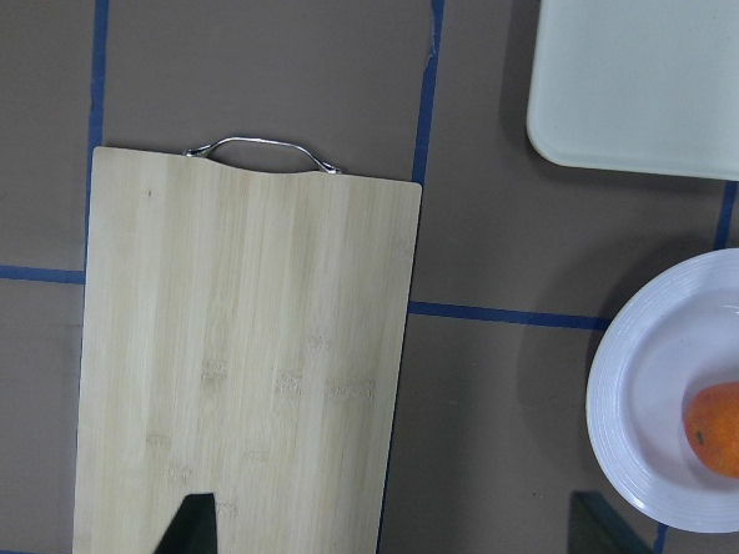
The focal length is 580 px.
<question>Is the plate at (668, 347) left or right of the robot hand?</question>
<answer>right</answer>
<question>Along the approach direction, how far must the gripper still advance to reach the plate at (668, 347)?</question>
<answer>roughly 29.2 centimetres</answer>
